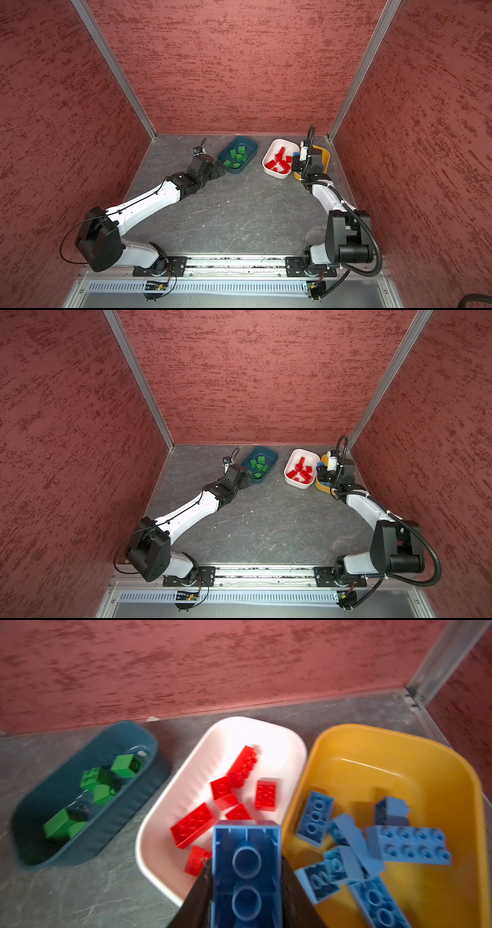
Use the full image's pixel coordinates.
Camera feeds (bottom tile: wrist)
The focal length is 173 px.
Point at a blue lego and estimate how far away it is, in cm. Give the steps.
Location: (246, 902)
Edge pixels: (212, 874), (281, 874)
Size in pixels = 281 - 212 = 69 px
Physical size: about 3.0 cm
Depth = focal length * physical size / size in pixels = 173 * 3.0 / 69 = 7.5 cm
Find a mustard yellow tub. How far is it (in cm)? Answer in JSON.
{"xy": [372, 737], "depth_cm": 23.9}
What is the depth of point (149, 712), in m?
0.466
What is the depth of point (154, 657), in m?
0.344
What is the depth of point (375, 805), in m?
0.239
